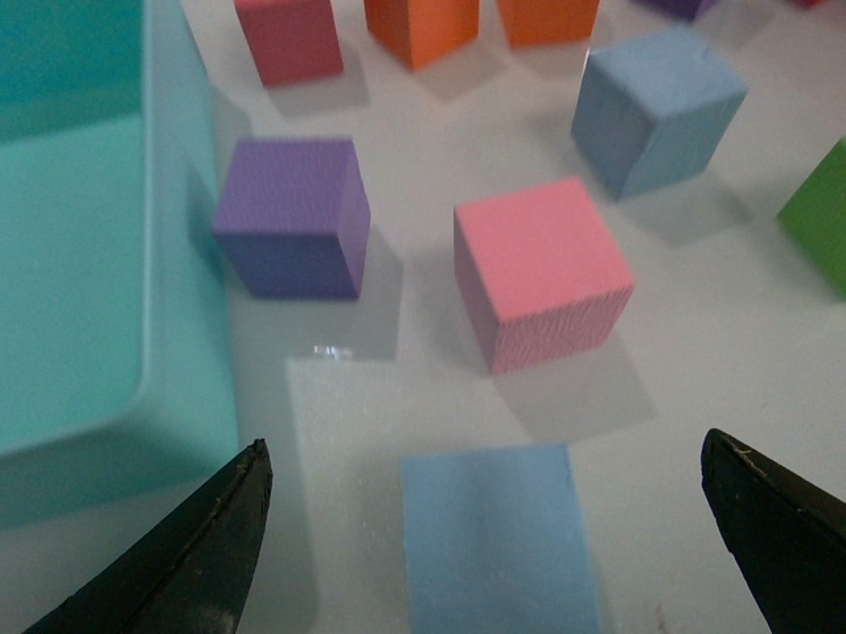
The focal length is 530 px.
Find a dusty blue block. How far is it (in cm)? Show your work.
Position in the image: (497, 562)
Endpoints: (406, 552), (583, 538)
Span in pixels = √((583 − 406)² + (552 − 538)²) = 178 px
Physical span ≈ 6.0 cm
Depth = focal length × physical span / span in pixels = 530 × 6.0 / 178 = 17.9 cm
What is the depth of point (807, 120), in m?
0.36
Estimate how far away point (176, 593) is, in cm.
6.9
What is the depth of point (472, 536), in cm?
18.1
